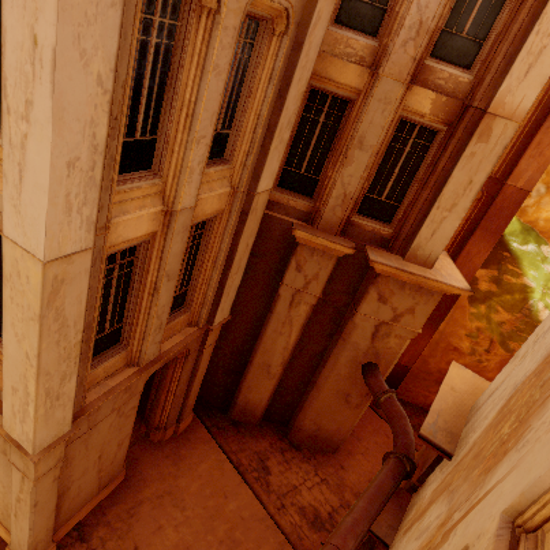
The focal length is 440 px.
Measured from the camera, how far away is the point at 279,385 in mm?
14738

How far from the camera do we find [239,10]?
21.6 feet

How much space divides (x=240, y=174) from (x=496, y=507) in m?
7.21

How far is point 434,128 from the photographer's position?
10897mm

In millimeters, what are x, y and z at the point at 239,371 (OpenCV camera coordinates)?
(-1243, 3283, 14537)

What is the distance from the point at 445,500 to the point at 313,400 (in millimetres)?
7348

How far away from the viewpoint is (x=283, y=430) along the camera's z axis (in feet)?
50.8

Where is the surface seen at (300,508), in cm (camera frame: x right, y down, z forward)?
(75, 711, 1310)

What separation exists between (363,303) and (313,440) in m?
5.72

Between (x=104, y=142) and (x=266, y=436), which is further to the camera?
(x=266, y=436)

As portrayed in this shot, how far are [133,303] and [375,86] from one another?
7.13 metres

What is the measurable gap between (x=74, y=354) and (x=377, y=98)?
8364 millimetres

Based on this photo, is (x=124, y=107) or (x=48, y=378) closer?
(x=124, y=107)

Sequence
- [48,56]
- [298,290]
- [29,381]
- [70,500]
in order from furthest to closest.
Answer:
[298,290] → [70,500] → [29,381] → [48,56]

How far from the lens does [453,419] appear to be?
31.0 feet

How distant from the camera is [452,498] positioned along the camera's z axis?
6674mm

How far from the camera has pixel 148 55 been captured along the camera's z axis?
6001 mm

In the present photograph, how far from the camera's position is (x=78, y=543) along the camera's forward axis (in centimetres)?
1010

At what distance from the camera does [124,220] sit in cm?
677

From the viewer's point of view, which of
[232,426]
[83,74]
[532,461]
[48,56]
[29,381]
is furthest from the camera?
[232,426]

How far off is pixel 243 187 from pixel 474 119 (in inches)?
215

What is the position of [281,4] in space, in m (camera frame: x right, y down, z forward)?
(0.08, -4.48, 7.49)

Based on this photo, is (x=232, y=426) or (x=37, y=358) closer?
(x=37, y=358)
